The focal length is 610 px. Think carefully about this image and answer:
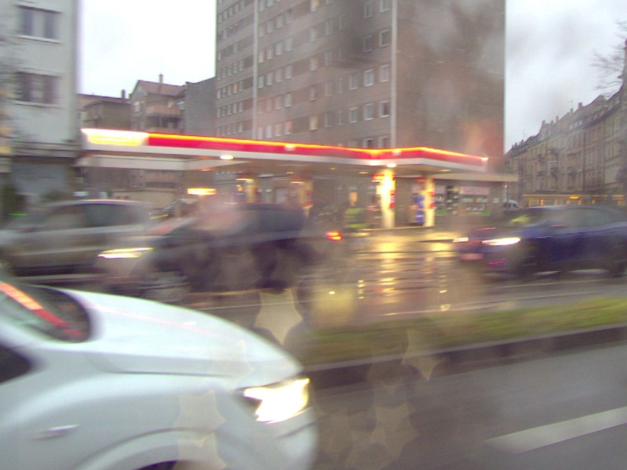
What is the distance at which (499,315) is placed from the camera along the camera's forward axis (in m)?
6.91

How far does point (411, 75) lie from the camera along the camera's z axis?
158 feet

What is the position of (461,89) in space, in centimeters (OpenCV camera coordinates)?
(1265, -1195, 5101)

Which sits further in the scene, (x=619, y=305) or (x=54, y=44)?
(x=54, y=44)

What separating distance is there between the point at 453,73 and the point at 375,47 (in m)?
48.0

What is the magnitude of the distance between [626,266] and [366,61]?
458 centimetres

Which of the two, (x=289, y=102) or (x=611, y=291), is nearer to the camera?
(x=611, y=291)

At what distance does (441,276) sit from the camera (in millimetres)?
13223

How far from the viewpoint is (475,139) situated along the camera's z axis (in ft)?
171

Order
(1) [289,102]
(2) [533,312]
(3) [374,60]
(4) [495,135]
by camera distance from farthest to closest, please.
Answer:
1. (1) [289,102]
2. (4) [495,135]
3. (2) [533,312]
4. (3) [374,60]

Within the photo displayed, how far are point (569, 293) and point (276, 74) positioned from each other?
59.9 m

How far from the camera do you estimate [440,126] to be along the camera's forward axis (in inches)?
1971

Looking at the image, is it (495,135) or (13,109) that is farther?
(495,135)

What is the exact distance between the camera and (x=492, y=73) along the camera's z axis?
174 ft

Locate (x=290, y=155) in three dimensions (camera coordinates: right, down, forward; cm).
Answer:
(-117, -402, 3158)

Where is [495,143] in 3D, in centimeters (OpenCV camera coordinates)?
(1635, -785, 5356)

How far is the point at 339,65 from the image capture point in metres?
5.60

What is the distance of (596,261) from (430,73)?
1499 inches

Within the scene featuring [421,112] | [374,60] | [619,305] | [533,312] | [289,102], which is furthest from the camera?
[289,102]

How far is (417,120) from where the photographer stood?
48.7m

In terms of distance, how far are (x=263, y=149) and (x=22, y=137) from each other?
10.8m

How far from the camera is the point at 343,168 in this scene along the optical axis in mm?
5654

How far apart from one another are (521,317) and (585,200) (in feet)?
108
